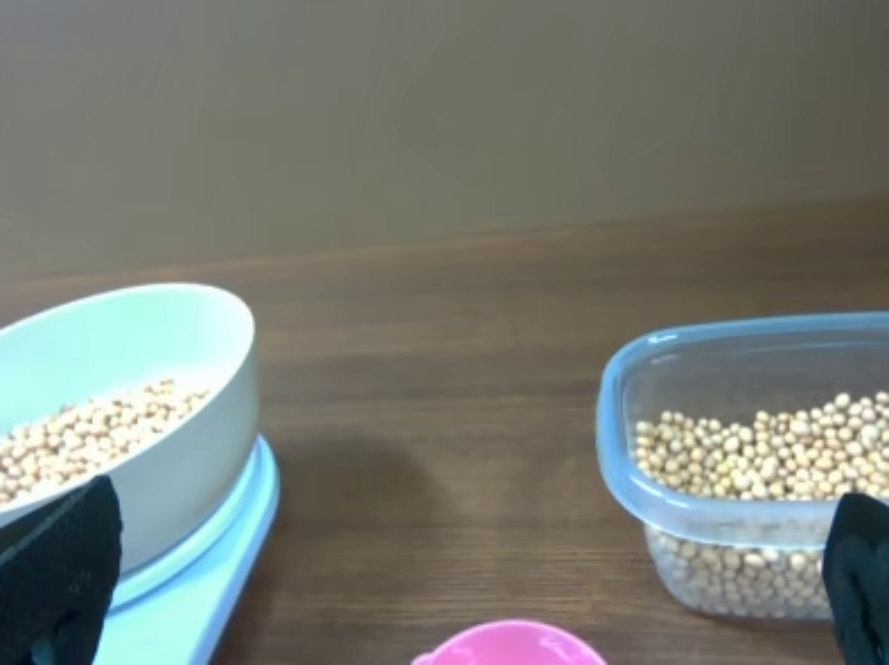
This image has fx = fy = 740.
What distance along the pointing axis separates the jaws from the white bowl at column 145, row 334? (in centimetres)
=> 26.8
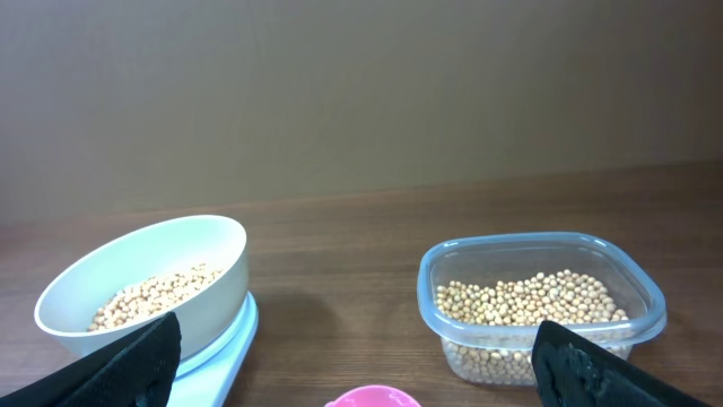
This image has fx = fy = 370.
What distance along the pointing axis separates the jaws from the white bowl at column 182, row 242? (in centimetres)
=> 26.7
